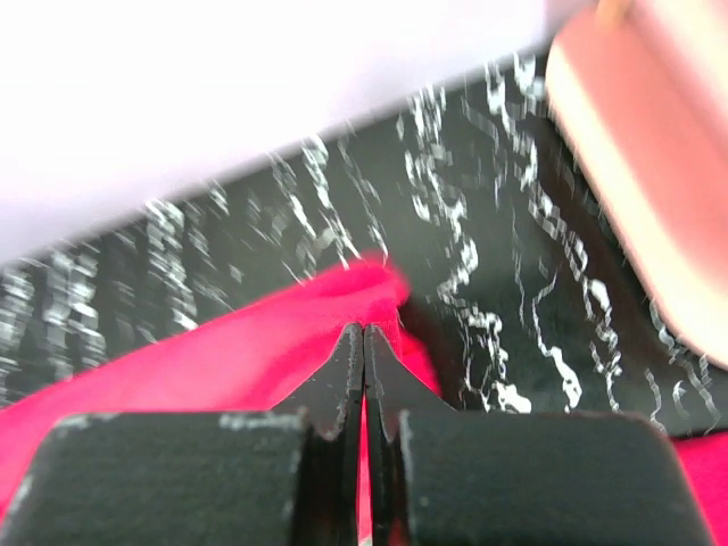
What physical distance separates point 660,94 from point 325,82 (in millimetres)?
325

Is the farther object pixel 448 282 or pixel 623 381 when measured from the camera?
pixel 448 282

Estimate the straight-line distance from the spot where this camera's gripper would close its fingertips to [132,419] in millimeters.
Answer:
116

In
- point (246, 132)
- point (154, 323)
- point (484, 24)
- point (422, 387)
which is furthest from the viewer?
point (154, 323)

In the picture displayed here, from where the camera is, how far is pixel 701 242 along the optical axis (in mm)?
371

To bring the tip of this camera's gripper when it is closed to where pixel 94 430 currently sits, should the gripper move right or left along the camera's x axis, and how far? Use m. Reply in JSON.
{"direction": "left", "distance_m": 0.019}

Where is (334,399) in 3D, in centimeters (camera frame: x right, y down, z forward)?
(-0.6, 2.3, 8.5)

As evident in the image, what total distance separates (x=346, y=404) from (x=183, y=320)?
1.617 feet

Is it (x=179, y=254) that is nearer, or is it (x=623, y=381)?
(x=623, y=381)

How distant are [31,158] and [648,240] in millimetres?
598

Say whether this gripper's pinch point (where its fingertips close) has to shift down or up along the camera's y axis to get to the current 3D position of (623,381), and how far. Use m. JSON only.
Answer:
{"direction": "down", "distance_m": 0.072}

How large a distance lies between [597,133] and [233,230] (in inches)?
16.11

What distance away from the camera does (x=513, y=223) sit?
0.454m

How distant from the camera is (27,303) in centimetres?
59.6

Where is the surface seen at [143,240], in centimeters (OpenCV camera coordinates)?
(-29.1, -4.8, 57.4)

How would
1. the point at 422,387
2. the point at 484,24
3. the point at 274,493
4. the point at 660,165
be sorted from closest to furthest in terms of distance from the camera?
1. the point at 274,493
2. the point at 422,387
3. the point at 660,165
4. the point at 484,24

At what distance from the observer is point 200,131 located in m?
0.479

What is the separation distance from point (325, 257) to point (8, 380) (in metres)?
0.450

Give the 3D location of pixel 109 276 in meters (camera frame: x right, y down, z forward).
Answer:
(-0.335, -0.001, 0.572)

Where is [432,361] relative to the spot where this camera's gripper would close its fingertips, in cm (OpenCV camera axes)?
(6.5, 6.2, 28.9)

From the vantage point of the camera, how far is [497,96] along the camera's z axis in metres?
0.499

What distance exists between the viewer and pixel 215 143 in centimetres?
50.2

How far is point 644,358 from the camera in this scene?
391mm

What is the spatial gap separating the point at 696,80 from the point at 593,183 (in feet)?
0.397

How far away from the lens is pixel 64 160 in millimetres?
464

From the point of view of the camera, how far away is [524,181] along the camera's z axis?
0.464m

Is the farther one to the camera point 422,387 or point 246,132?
point 246,132
